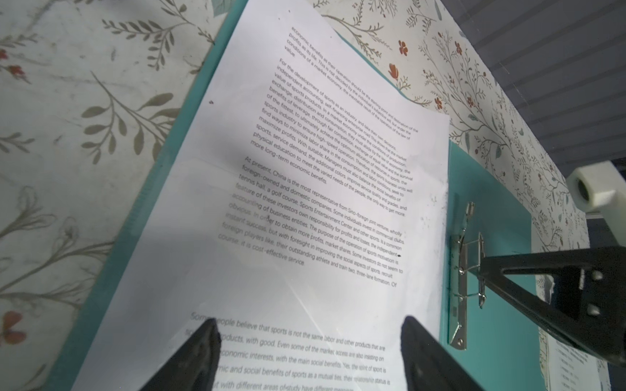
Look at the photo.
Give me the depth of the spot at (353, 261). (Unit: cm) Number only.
17.7
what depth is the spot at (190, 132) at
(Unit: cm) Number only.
12.9
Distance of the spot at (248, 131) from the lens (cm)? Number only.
14.7
